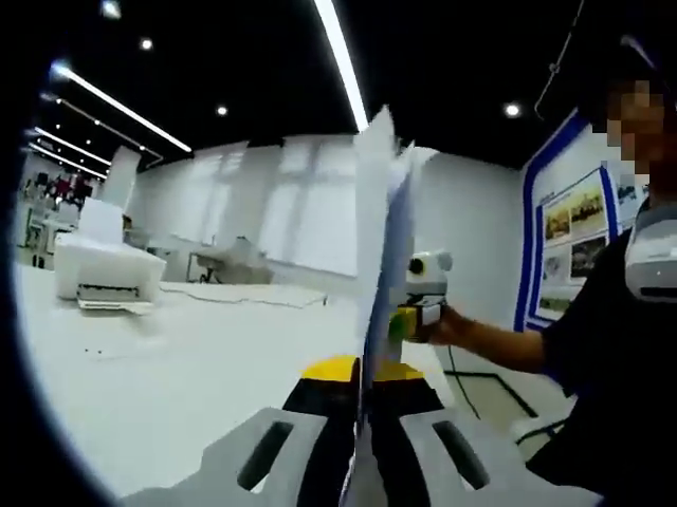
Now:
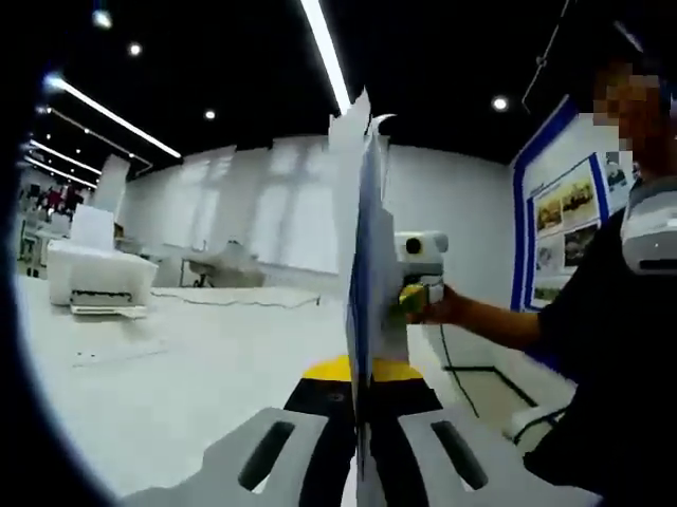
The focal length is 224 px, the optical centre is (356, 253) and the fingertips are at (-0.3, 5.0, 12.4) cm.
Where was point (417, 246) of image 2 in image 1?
[419, 266]
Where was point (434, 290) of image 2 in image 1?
[429, 311]
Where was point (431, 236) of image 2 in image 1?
[434, 255]
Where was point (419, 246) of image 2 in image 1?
[421, 266]
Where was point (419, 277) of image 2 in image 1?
[421, 296]
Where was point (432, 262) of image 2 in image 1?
[434, 281]
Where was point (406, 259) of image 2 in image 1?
[410, 279]
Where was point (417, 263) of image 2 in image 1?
[419, 283]
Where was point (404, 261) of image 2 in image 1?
[409, 281]
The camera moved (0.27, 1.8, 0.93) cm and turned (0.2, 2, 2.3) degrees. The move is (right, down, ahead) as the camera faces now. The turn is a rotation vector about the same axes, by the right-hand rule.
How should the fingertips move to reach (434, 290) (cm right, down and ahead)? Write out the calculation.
Same point in image 1: (429, 311)
Lens distortion: too large to triangulate
Depth by eye ≈ 27.0 cm
Right of the camera ≈ 9.8 cm
Down from the camera ≈ 4.8 cm
From the fingertips = (right, down, depth) - fingertips = (9.8, 4.8, 27.0) - (-0.3, 5.0, 12.4) = (10.1, -0.2, 14.6) cm
Between the fingers? no
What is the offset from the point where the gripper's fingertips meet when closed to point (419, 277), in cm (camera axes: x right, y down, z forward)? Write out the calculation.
Same point in image 1: (421, 296)
Lens distortion: too large to triangulate
Depth by eye ≈ 30.5 cm
Right of the camera ≈ 8.8 cm
Down from the camera ≈ 3.3 cm
From the fingertips = (right, down, depth) - fingertips = (8.8, 3.3, 30.5) - (-0.3, 5.0, 12.4) = (9.1, -1.7, 18.1) cm
Between the fingers? no
